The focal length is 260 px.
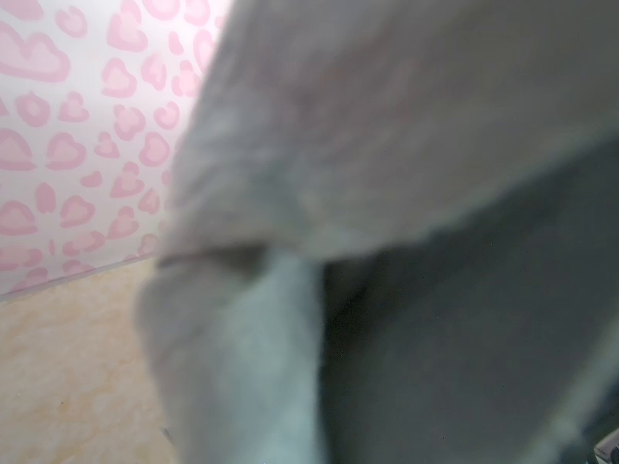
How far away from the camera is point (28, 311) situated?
0.403 metres

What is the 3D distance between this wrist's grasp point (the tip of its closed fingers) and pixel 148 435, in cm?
38.1

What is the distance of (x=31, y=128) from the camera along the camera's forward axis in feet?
1.233

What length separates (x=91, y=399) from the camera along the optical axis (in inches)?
13.44

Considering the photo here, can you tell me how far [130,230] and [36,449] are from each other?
1.319 ft

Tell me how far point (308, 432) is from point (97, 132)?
59.5 cm

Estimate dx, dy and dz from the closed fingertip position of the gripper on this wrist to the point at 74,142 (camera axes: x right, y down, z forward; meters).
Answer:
(-0.412, -0.200, 0.334)

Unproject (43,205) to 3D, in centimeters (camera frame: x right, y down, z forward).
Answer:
(-48.0, -4.5, 42.6)

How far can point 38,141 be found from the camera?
1.270ft

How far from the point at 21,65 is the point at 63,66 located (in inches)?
1.99

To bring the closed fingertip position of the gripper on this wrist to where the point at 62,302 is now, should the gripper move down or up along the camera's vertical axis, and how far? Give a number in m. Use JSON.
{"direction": "down", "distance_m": 0.070}

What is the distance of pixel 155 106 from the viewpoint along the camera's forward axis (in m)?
0.516

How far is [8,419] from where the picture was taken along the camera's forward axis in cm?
29.1

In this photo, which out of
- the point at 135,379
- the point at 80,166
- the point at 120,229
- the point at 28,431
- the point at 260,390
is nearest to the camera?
the point at 260,390

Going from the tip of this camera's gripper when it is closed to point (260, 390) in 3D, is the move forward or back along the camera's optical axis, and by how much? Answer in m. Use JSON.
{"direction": "back", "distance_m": 0.023}

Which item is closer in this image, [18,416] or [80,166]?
[18,416]

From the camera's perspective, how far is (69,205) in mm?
459

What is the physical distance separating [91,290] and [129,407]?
252mm

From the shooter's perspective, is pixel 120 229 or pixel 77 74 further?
pixel 120 229

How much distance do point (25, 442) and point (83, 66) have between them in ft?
1.680

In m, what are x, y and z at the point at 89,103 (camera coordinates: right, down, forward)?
(-0.389, -0.213, 0.424)

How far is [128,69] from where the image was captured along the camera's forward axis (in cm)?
45.1

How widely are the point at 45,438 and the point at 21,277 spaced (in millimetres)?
306

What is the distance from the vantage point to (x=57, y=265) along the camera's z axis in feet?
1.576

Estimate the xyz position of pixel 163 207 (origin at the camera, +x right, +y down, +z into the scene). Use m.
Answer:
(-0.372, -0.057, 0.629)

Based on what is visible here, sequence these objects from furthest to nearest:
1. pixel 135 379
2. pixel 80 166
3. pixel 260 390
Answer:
pixel 80 166 → pixel 135 379 → pixel 260 390

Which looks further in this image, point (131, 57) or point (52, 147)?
point (131, 57)
